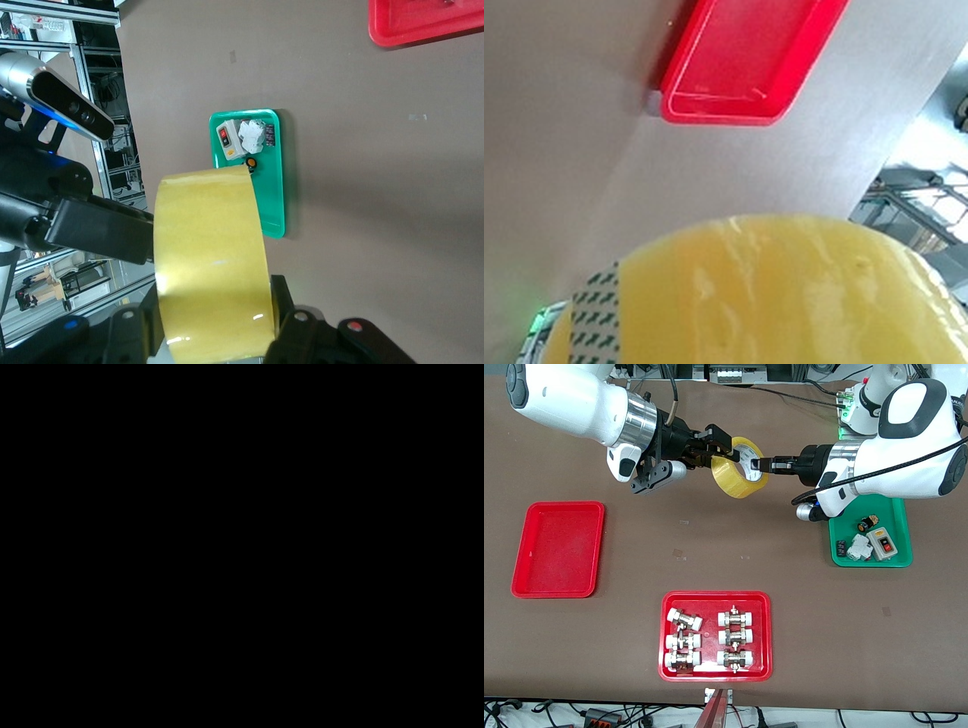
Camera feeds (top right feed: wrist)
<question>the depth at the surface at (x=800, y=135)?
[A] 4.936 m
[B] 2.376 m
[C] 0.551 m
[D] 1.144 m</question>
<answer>[D] 1.144 m</answer>
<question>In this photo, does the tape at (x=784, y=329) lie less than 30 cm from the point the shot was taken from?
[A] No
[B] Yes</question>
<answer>[B] Yes</answer>
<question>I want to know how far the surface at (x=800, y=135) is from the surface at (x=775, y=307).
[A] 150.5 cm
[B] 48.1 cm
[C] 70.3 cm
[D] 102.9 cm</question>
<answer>[D] 102.9 cm</answer>
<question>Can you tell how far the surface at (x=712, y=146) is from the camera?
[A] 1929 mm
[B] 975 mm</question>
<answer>[B] 975 mm</answer>
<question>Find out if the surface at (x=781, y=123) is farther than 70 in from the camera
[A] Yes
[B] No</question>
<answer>[B] No</answer>
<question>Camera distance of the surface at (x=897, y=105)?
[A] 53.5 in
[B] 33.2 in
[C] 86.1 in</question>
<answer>[A] 53.5 in</answer>
